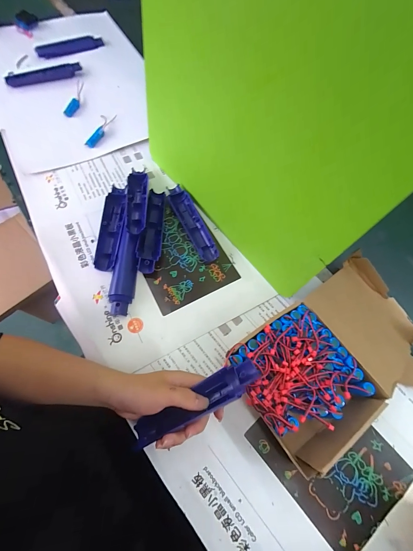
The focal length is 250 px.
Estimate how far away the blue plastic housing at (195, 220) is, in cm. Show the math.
Endpoints: (173, 188), (214, 261)
Actual size ≈ 15.3 cm
Size in pixels = sqrt((214 - 173)^2 + (261 - 188)^2) = 84 px
Distance = focal length * actual size / size in pixels = 250 * 15.3 / 84 = 45.5 cm
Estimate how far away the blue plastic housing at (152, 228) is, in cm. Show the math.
Endpoints: (156, 193), (145, 274)
Actual size ≈ 14.5 cm
Size in pixels = sqrt((156 - 145)^2 + (274 - 193)^2) = 82 px
Distance = focal length * actual size / size in pixels = 250 * 14.5 / 82 = 44.2 cm
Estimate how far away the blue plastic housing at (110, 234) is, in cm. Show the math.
Endpoints: (118, 188), (102, 271)
Actual size ≈ 14.8 cm
Size in pixels = sqrt((118 - 102)^2 + (271 - 188)^2) = 85 px
Distance = focal length * actual size / size in pixels = 250 * 14.8 / 85 = 43.5 cm
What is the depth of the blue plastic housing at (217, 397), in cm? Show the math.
Endpoints: (137, 439), (258, 370)
Actual size ≈ 16.2 cm
Size in pixels = sqrt((258 - 137)^2 + (439 - 370)^2) = 139 px
Distance = focal length * actual size / size in pixels = 250 * 16.2 / 139 = 29.1 cm
